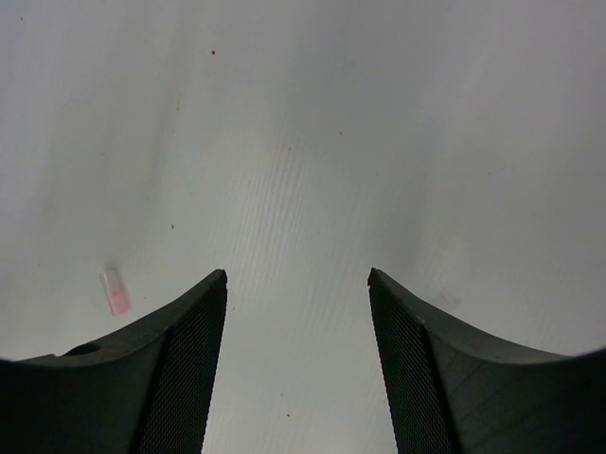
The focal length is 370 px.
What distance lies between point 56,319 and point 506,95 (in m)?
0.412

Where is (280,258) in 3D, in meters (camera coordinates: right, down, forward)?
(-0.016, 0.023, 0.281)

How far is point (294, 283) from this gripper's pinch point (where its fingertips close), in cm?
13.4

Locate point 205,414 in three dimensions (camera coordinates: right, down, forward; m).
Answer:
(-0.030, 0.060, 0.117)

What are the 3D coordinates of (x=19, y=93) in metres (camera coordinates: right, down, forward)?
(-0.245, -0.117, 0.318)

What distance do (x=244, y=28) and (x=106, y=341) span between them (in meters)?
0.249

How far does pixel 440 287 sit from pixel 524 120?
12.0cm

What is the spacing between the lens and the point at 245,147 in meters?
0.276

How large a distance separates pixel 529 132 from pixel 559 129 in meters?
0.016

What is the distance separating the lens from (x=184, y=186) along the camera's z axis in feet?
0.959

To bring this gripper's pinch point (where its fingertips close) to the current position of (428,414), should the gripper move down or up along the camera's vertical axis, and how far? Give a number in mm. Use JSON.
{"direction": "down", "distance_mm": 21}

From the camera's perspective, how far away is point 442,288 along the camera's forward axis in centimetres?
25.6

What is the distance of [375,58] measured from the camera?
24.7 centimetres

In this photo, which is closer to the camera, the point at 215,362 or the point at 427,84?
the point at 215,362

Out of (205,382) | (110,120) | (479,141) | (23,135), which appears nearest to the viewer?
(205,382)

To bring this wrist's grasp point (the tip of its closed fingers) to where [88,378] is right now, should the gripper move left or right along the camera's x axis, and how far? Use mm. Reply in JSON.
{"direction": "left", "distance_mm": 29}

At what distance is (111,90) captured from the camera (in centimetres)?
29.7

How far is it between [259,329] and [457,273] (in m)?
0.154

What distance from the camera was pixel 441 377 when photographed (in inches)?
2.89

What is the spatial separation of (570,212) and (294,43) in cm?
21.4

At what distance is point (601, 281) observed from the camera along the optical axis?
0.233 meters

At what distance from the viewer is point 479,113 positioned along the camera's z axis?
23.6 cm

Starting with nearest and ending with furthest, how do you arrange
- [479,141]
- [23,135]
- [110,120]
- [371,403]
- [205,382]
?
[205,382]
[479,141]
[371,403]
[110,120]
[23,135]

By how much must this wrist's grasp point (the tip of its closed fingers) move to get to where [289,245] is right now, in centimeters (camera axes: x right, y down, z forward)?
(-0.7, -0.8, 12.9)

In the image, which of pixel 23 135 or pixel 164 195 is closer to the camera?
pixel 164 195

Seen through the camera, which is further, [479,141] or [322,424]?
[322,424]

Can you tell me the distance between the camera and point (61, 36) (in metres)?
0.301
